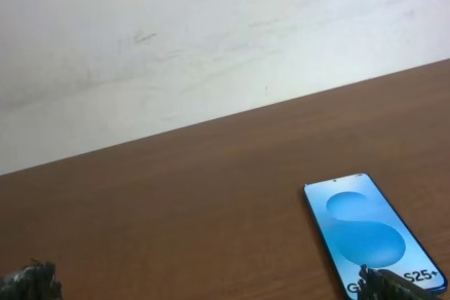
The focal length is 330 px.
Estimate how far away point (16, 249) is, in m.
0.43
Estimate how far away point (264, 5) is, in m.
0.54
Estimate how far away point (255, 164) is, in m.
0.47
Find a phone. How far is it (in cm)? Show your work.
Position in the image: (370, 238)
Opposite edges: (330, 255), (405, 226)
Size in pixels = √((405 - 330)² + (255 - 226)²) = 80 px
Real size ≈ 7.6 cm
Depth = focal length × real size / size in pixels = 330 × 7.6 / 80 = 31.4 cm
